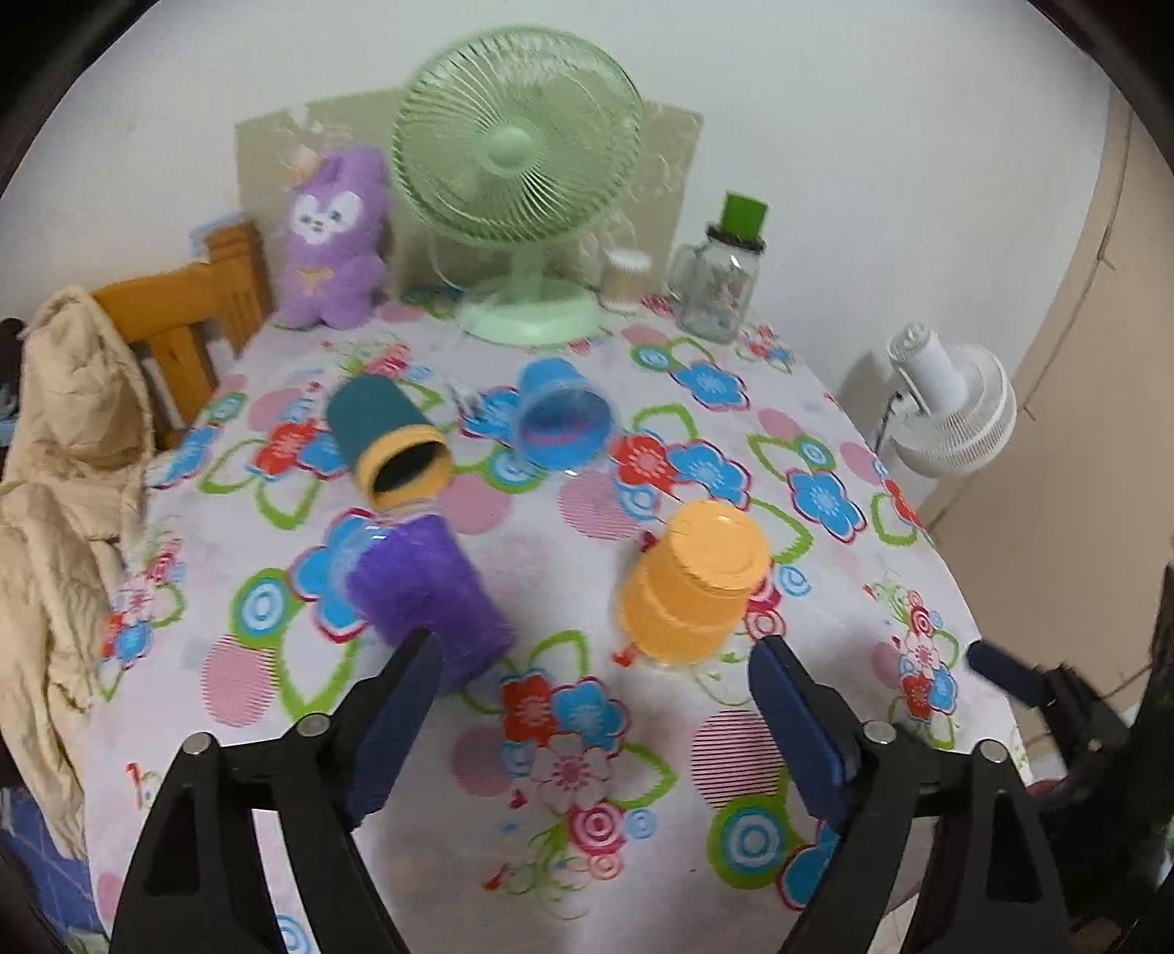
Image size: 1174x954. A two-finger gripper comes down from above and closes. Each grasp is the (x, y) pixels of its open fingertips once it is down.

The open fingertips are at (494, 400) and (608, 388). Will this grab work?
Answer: Yes

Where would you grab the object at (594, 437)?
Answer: [[506, 392], [626, 419]]

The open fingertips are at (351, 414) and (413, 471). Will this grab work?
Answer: No

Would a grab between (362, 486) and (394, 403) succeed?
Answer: No

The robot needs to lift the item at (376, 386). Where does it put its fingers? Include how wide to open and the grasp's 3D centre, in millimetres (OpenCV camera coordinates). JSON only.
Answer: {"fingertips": [[324, 464], [434, 418]], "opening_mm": 89, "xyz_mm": [-150, -51, 292]}

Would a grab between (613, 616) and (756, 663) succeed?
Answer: No

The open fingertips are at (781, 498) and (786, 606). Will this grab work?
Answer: No

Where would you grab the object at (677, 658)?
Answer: [[628, 543], [759, 623]]

